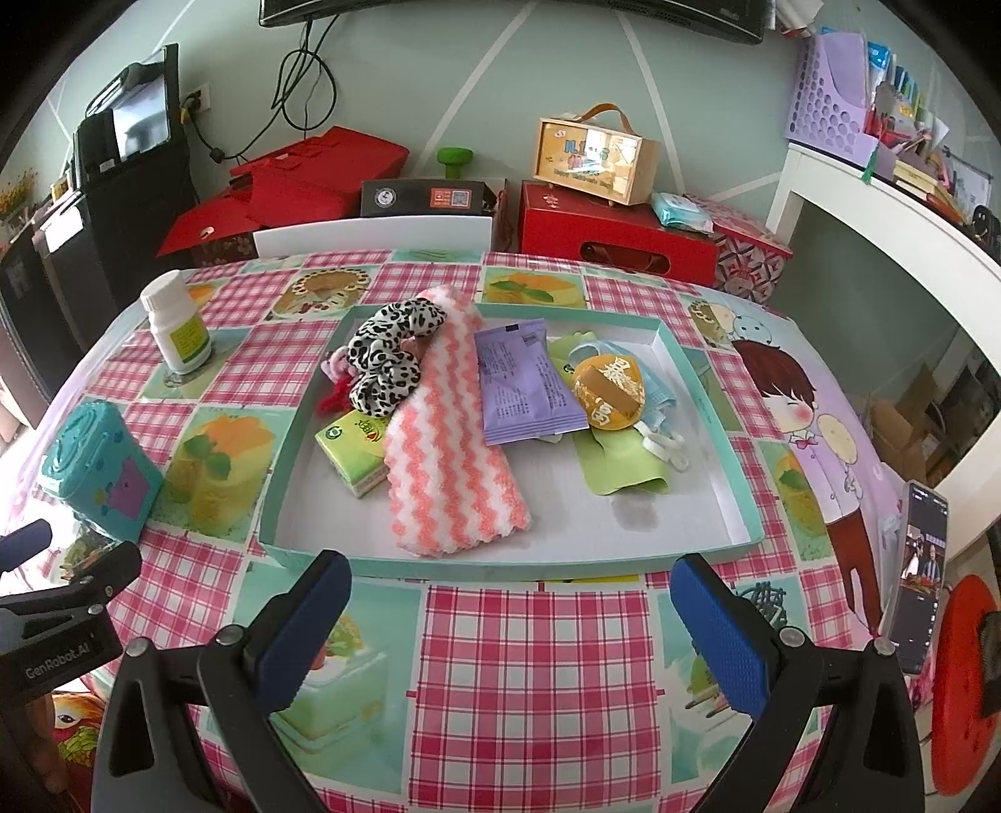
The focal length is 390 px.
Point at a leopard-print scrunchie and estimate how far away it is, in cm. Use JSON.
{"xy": [388, 356], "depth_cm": 20.5}
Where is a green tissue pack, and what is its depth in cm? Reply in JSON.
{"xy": [355, 447], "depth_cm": 21.6}
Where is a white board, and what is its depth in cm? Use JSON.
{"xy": [371, 231], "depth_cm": 47.7}
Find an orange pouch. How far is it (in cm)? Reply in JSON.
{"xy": [610, 389], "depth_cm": 24.2}
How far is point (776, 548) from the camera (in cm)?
21.3
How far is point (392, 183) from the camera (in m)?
0.440
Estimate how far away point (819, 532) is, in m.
0.220
